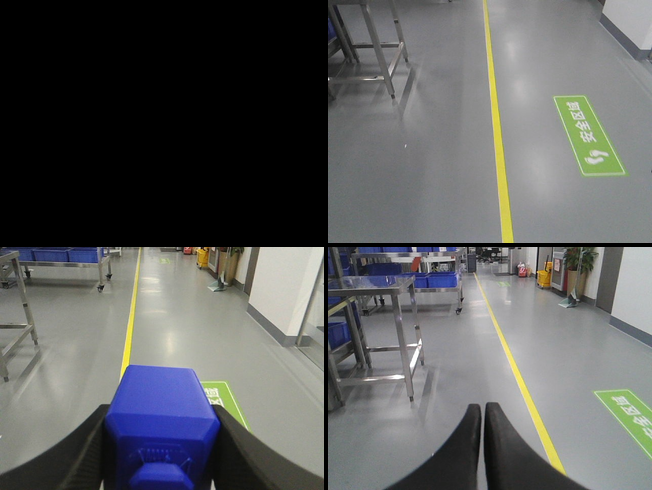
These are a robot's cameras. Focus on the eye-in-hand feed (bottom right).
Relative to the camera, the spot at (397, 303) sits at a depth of one hundred forty-five centimetres.
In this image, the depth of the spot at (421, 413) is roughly one hundred sixty-two centimetres.
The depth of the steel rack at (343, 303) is one hundred seventy-seven centimetres.
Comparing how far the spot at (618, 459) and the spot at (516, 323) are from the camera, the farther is the spot at (516, 323).
